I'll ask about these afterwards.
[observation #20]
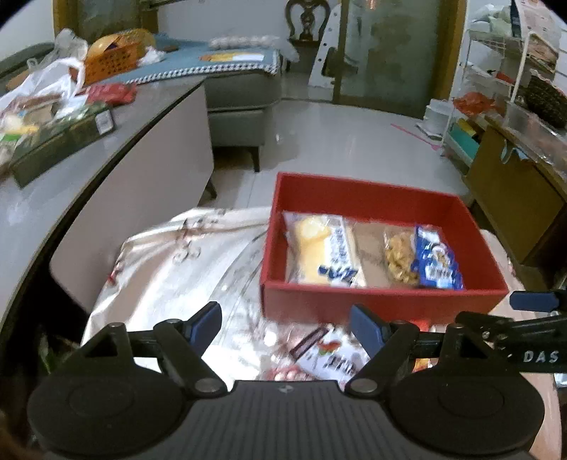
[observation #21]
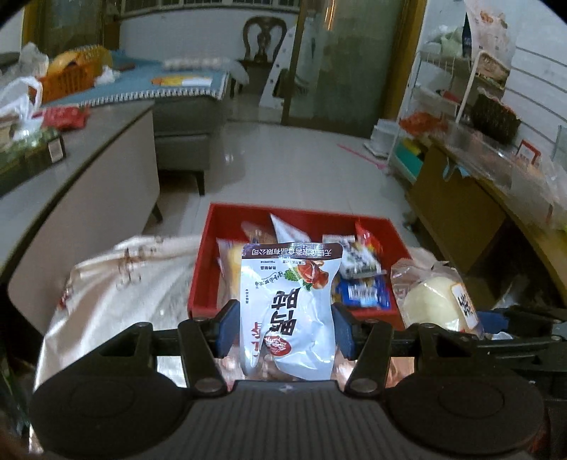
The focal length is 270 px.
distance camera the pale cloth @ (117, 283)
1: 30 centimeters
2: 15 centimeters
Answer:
1
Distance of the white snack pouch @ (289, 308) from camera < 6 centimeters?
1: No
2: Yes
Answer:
1
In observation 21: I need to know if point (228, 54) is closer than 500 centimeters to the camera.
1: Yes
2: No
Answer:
1
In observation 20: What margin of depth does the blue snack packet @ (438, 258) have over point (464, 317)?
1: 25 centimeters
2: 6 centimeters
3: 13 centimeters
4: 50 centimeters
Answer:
3
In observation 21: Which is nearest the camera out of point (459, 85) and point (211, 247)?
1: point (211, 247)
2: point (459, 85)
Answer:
1
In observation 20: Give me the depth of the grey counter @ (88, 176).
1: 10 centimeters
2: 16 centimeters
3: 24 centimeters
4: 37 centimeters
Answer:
3
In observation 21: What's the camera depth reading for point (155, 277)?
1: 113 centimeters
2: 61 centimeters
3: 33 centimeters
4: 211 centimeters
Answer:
3
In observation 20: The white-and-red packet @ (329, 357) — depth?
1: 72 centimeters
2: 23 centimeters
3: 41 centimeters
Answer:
2
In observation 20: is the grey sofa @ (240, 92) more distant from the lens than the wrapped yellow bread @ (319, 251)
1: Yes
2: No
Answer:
1
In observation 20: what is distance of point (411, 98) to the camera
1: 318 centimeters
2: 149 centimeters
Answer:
2
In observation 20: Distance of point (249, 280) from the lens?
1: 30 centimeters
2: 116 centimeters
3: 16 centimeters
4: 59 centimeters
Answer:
1
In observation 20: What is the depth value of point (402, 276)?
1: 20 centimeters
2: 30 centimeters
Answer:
2
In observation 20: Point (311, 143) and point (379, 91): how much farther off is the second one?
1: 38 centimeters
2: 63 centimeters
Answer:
1
